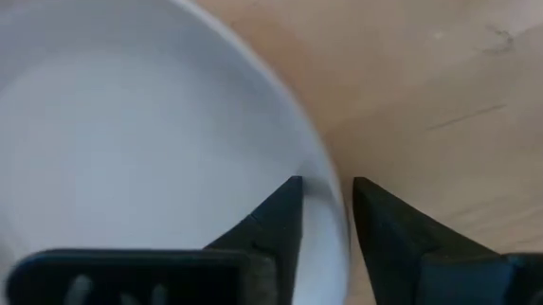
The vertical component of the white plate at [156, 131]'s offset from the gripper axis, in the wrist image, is 19 mm up.
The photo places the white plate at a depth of 112 mm.
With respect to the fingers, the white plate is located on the left.
